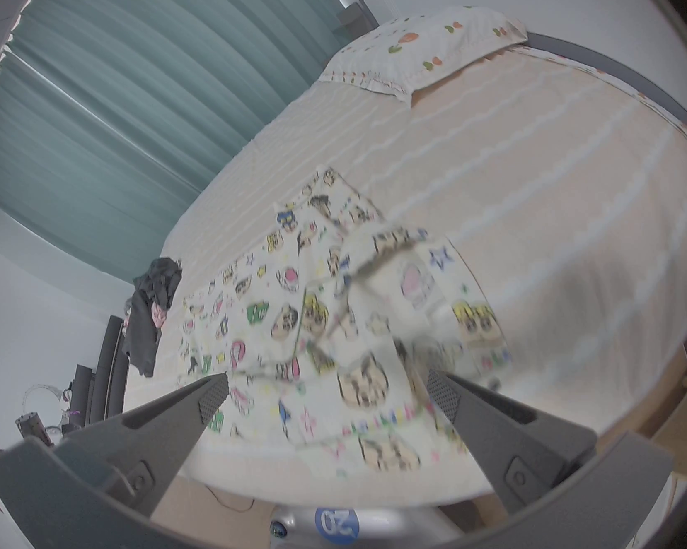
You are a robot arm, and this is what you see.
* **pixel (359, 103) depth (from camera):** 47 cm.
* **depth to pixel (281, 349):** 27 cm.
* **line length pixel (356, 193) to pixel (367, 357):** 25 cm.
